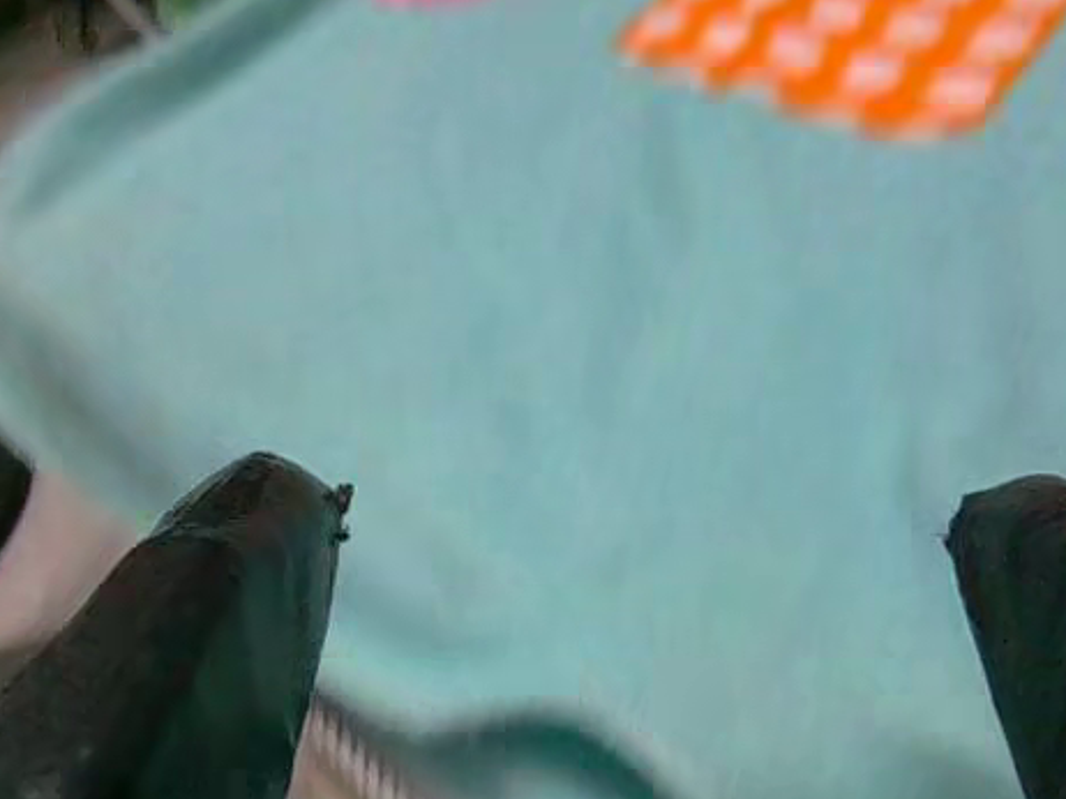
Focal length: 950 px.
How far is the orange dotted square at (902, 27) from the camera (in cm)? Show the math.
True span ~ 13.7 cm
Opposite edges: (628, 27), (1055, 27)
Span in the image = 1055 - 628 = 427 px
Distance = focal length * true span / span in the image = 950 * 13.7 / 427 = 30.5 cm
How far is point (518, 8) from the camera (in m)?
0.358
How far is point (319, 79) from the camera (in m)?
0.360
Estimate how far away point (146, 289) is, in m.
0.307
